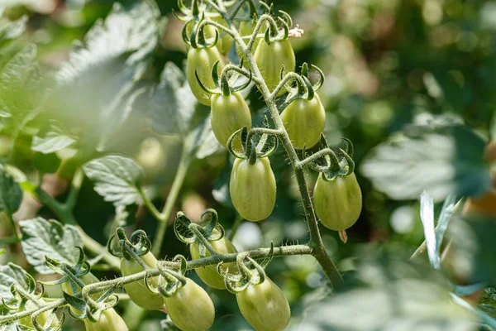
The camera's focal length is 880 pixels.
The real-world width of the sunlit leaf located at (49, 242) is close to 0.03 meters.
Between the green tomato located at (253, 189) and the sunlit leaf located at (49, 242), the lens is nearest to the green tomato.
The estimated length of the tomato calyx located at (226, 79) is 0.03 meters.
The picture puts the tomato calyx located at (226, 79) at a depth of 0.44 meters.
Edge to edge, the green tomato located at (253, 189) spans 0.02 meters.
